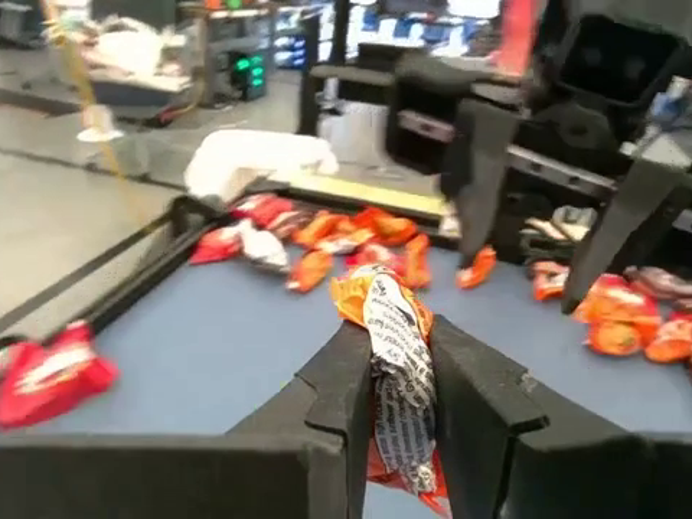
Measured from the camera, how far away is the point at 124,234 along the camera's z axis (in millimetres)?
2347

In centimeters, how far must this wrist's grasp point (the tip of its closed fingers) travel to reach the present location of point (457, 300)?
43.5

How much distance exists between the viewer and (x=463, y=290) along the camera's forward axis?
1.796 feet

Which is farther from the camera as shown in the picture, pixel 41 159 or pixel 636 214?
pixel 41 159

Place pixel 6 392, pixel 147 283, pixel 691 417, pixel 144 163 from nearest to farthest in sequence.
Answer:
1. pixel 6 392
2. pixel 691 417
3. pixel 147 283
4. pixel 144 163

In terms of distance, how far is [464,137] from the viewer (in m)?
0.228

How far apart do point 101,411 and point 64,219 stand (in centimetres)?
245.6

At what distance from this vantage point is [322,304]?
49.7cm

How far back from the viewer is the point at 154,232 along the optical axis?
2.391m

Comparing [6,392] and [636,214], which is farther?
[6,392]

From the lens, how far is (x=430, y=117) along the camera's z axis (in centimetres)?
24.7

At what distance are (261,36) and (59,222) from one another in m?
3.278

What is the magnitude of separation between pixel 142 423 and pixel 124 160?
3155 millimetres

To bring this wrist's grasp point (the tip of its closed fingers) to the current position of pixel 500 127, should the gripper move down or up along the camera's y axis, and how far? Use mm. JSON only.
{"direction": "up", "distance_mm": 82}

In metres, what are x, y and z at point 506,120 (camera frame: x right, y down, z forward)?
(0.076, -0.066, 0.220)

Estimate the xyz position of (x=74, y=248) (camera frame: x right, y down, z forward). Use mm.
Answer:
(-1275, -51, 2196)

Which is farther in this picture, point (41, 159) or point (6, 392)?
point (41, 159)

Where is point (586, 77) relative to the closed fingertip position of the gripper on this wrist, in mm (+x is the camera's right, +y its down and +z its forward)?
(101, -106, 108)

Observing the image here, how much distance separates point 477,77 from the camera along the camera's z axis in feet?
0.785

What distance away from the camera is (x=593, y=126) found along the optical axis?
0.223 m

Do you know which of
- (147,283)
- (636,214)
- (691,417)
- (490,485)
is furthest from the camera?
(147,283)

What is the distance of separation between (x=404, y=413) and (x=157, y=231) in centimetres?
252.6

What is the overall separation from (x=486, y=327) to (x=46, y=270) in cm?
210.7

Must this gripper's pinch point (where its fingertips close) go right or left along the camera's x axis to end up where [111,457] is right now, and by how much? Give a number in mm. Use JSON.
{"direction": "left", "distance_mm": 29}

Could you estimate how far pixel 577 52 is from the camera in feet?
0.688

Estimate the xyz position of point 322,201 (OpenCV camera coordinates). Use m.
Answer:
(-0.035, -0.087, 0.699)

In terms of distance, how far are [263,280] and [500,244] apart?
12.28 inches
